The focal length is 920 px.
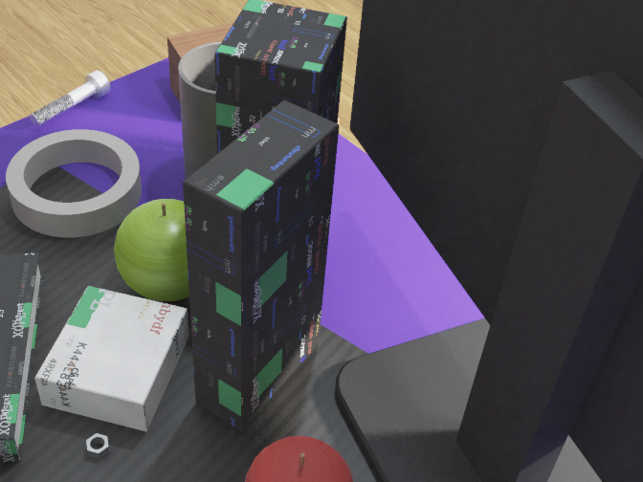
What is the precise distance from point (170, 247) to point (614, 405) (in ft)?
0.982

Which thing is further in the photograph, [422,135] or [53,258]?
[53,258]

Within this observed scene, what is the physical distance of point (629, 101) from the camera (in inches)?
14.95

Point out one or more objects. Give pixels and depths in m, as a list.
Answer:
- box (258, 258): 0.490 m
- nut (97, 440): 0.567 m
- bolt (91, 88): 0.808 m

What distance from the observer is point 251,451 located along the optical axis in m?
0.573

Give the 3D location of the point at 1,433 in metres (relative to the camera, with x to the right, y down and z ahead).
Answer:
(-0.191, 0.115, 0.543)

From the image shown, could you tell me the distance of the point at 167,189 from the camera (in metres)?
0.741

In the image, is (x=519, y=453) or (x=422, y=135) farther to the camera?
(x=422, y=135)

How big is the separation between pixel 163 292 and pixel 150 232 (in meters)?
0.042

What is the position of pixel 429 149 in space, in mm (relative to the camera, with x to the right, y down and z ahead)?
(67, -57, 573)

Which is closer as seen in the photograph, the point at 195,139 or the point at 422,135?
the point at 422,135

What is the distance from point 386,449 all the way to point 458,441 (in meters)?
0.046

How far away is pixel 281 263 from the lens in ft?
1.704

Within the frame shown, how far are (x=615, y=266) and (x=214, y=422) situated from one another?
11.45 inches

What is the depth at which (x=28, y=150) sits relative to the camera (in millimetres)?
727

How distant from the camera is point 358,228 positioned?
72.3cm

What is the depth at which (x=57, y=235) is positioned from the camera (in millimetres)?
694

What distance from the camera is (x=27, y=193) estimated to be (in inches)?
27.24
